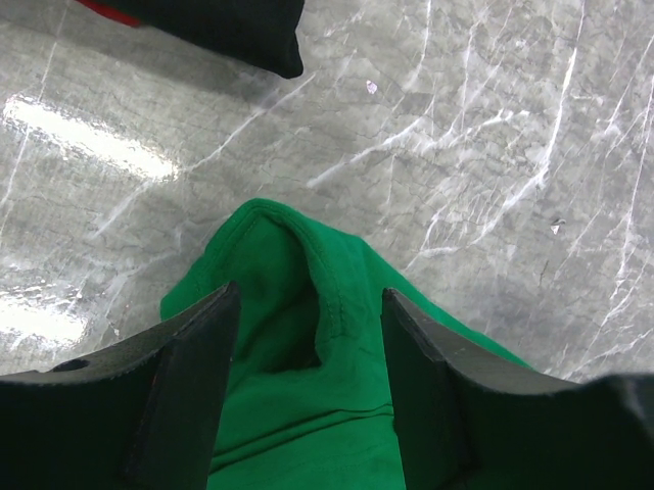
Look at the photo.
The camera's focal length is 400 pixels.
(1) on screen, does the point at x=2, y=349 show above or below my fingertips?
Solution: below
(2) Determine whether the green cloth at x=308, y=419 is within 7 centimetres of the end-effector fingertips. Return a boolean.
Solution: false
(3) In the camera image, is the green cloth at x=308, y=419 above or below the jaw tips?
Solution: below
